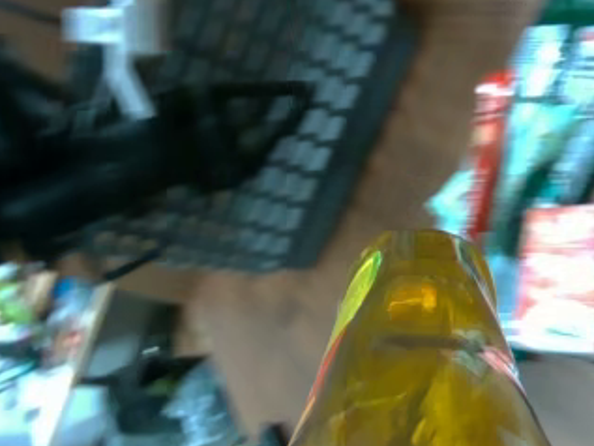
Query: More than 100 cm between the camera and the spot at (126, 233)? Reply YES or NO.
Result: NO
Query: The spot at (574, 45) — depth? Roughly is fine.
Result: 44 cm
Query: How far from the spot at (574, 45) is the spot at (126, 233)? Roughly is fine.
Result: 43 cm
Query: Please determine how far apart the spot at (107, 235) and the spot at (531, 398) are. Roughly is fine.
Result: 40 cm
